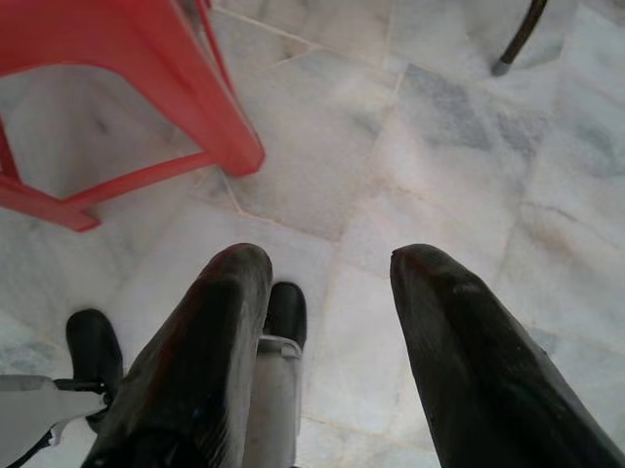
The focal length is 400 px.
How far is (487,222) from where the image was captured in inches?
26.98

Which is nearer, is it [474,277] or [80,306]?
[474,277]

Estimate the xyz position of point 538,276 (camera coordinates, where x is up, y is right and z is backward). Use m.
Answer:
(-0.083, 0.403, -0.689)

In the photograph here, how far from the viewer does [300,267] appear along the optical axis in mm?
661

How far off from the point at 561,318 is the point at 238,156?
0.62m

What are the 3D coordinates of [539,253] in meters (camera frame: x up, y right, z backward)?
(-0.041, 0.406, -0.690)

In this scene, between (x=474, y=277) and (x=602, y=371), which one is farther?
(x=602, y=371)

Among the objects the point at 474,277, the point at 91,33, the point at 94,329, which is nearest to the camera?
the point at 474,277

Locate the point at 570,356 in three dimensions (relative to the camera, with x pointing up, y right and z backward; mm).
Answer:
(-224, 461, -688)

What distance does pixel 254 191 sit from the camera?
0.66 metres

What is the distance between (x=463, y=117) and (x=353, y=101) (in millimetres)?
198

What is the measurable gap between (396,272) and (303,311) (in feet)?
1.84

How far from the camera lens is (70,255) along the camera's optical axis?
0.65 meters

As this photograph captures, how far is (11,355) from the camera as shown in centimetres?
63.9

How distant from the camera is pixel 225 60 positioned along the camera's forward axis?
673mm

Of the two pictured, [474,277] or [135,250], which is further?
[135,250]

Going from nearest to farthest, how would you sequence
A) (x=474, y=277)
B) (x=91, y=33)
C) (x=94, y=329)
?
1. (x=474, y=277)
2. (x=91, y=33)
3. (x=94, y=329)

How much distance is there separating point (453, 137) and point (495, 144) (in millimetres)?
78

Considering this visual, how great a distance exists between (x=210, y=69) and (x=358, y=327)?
1.509 ft

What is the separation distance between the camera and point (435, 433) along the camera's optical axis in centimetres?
7.4

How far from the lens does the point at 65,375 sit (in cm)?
64.1

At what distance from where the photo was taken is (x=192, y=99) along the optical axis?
0.37m

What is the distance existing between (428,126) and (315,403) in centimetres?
51.2
